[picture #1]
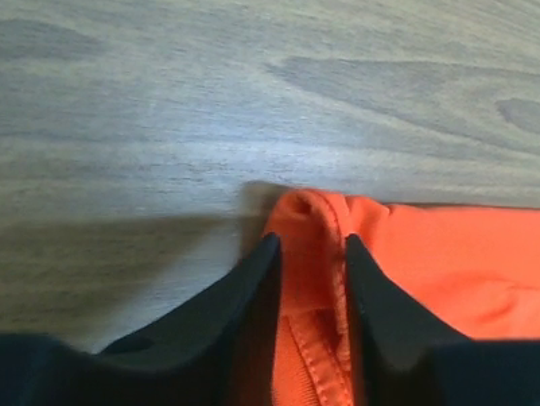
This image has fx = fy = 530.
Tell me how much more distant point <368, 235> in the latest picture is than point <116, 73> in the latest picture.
1.8 inches

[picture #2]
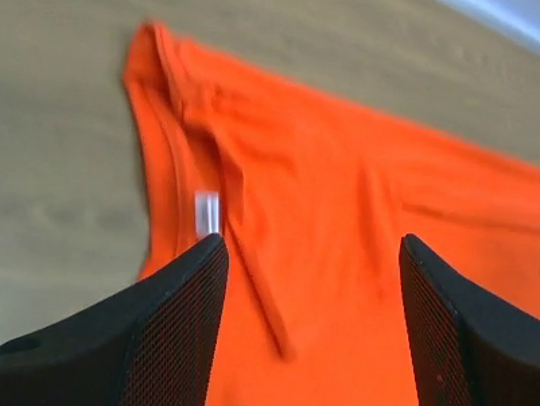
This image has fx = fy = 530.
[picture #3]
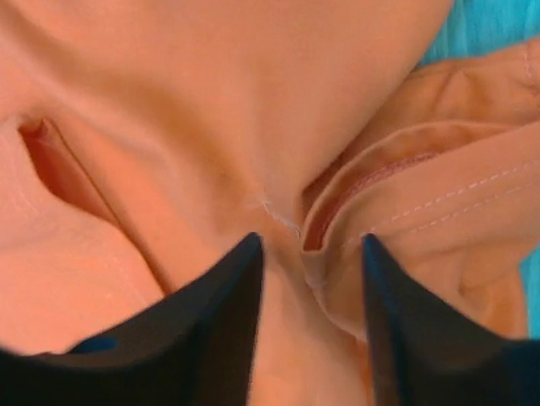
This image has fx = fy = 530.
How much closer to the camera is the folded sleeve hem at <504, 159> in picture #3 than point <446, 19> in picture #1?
2.2 inches

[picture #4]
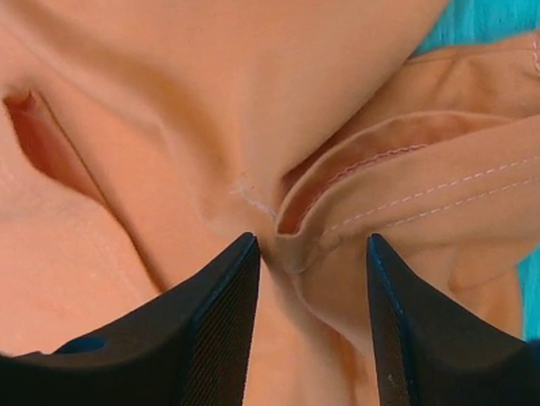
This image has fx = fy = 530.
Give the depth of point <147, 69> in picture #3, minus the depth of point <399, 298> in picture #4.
4.4 inches

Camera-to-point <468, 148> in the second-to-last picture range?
5.9 inches

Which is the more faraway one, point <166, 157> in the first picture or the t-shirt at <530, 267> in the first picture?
the t-shirt at <530, 267> in the first picture

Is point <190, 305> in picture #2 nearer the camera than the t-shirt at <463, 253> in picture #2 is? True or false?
true

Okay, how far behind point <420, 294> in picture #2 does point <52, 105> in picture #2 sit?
8.3 inches

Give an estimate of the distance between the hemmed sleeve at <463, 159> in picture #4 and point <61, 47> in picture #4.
6.0 inches

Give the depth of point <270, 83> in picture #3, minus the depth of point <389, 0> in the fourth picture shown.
1.9 inches

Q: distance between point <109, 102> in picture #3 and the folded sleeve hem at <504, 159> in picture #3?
5.8 inches

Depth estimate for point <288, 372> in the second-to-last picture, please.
8.7 inches

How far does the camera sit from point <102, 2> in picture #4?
7.7 inches

